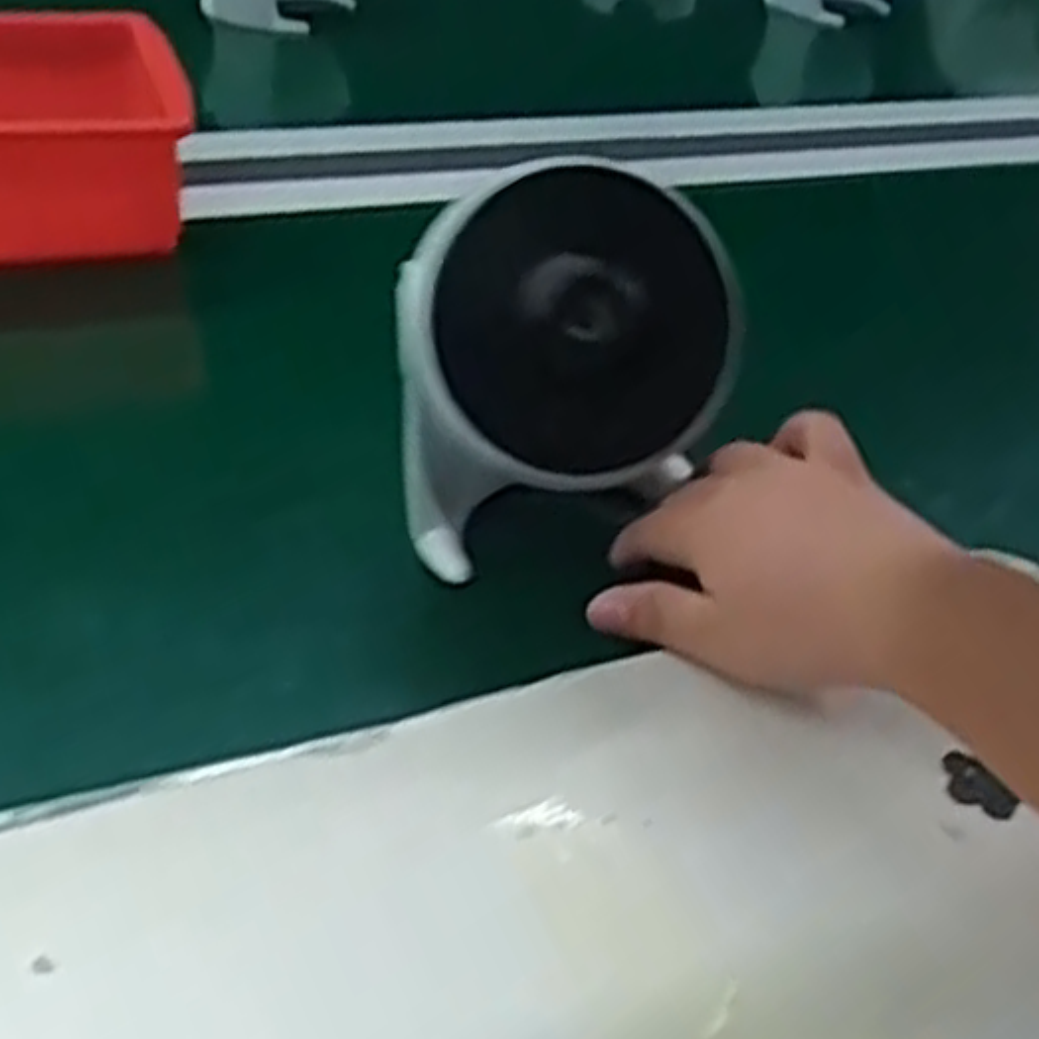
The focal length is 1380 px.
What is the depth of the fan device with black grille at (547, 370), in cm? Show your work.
Edge pixels: (469, 193), (469, 580)
Actual size ≈ 13.5 cm
Size in pixels = 580 − 193 = 387 px
Distance = focal length × actual size ÷ size in pixels = 1380 × 13.5 ÷ 387 = 48.1 cm
